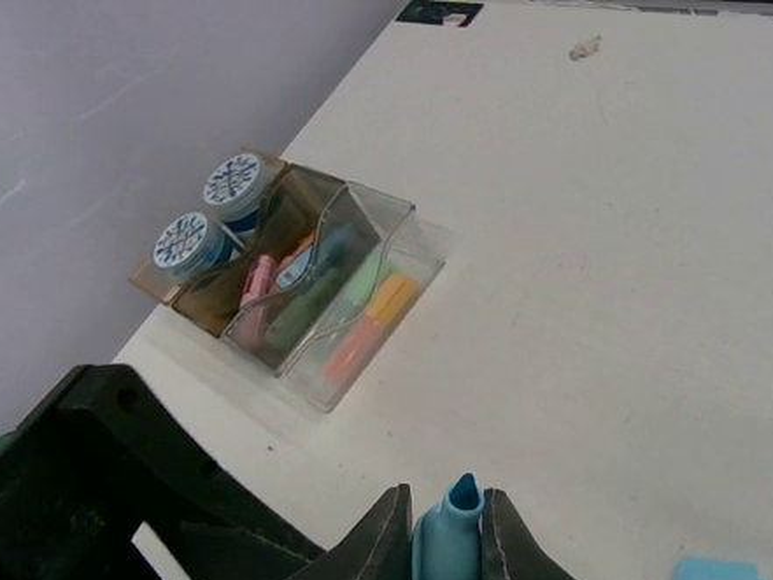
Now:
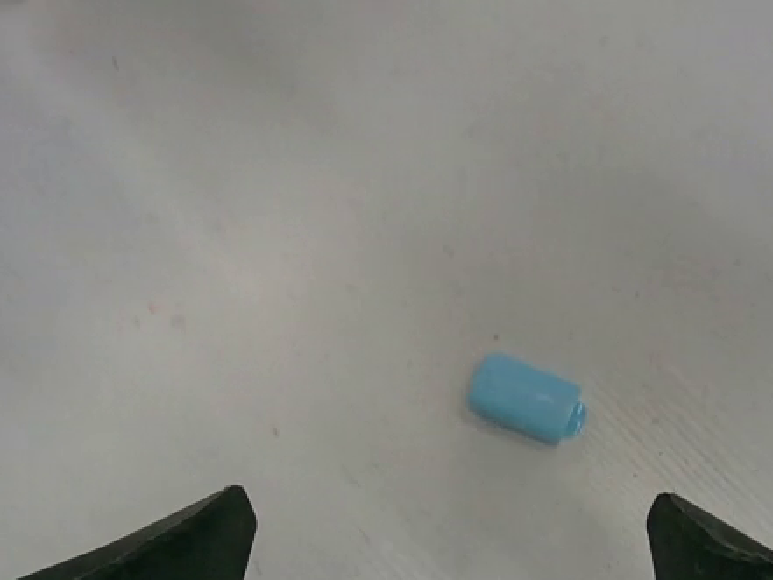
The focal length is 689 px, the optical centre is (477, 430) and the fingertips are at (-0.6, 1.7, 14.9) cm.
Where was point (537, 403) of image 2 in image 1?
out of view
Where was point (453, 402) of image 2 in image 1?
out of view
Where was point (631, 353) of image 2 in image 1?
out of view
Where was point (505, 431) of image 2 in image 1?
out of view
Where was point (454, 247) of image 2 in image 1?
[636, 495]
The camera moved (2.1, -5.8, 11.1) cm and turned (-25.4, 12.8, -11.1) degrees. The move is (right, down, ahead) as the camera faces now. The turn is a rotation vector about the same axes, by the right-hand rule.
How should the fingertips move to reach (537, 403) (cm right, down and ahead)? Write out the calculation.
Match in image 1: out of view, so can't triangulate
Estimated depth ≈ 25.9 cm
Right of the camera = (x − centre x) × depth / focal length = (537 − 477) × 25.9 / 689 = 2.3 cm
Down from the camera = (y − centre y) × depth / focal length = (403 − 430) × 25.9 / 689 = -1.0 cm
From the fingertips = (right, down, depth) − fingertips = (2.3, -1.0, 25.9) − (-0.6, 1.7, 14.9) = (2.9, -2.7, 11.0) cm
Would closing now pinch that exact spot? no
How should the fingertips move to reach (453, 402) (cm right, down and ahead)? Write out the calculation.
Match in image 1: out of view, so can't triangulate
Estimated depth ≈ 28.1 cm
Right of the camera = (x − centre x) × depth / focal length = (453 − 477) × 28.1 / 689 = -1.0 cm
Down from the camera = (y − centre y) × depth / focal length = (402 − 430) × 28.1 / 689 = -1.1 cm
From the fingertips = (right, down, depth) − fingertips = (-1.0, -1.1, 28.1) − (-0.6, 1.7, 14.9) = (-0.4, -2.8, 13.2) cm
Would closing now pinch that exact spot? no
